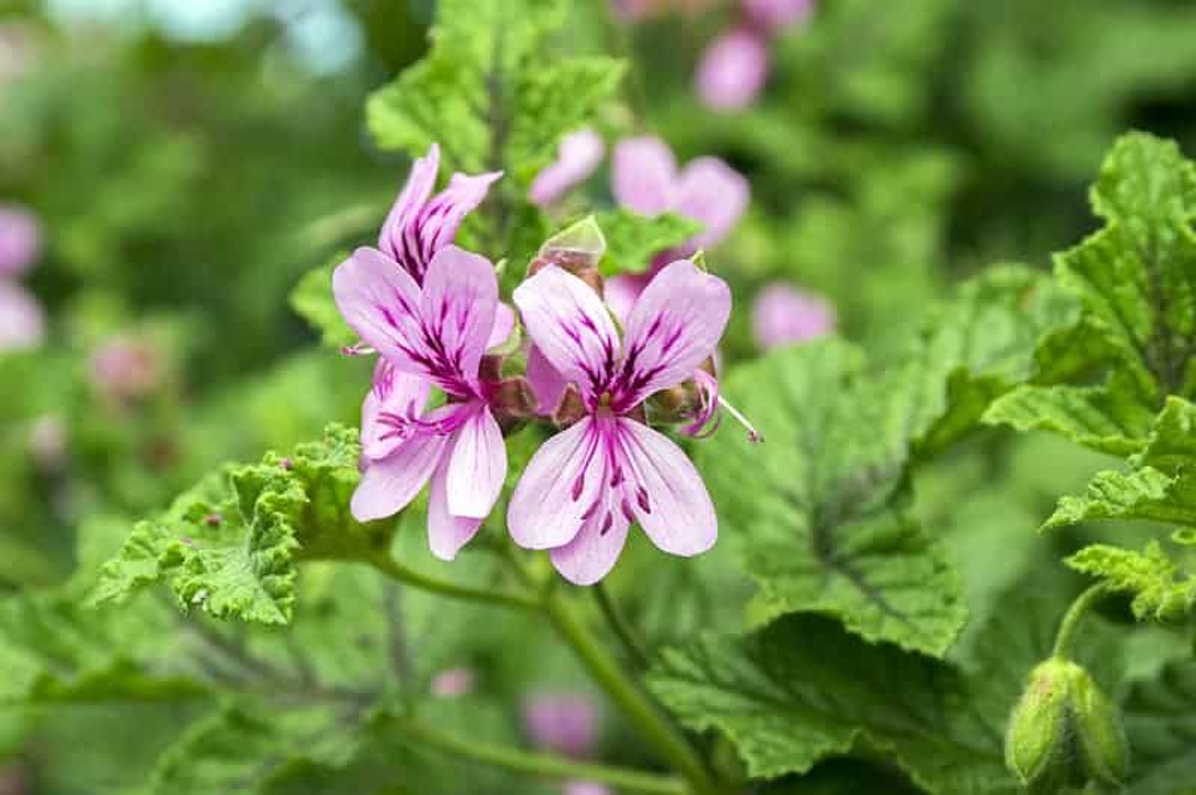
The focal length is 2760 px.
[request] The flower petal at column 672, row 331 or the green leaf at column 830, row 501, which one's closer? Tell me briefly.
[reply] Closer: the flower petal
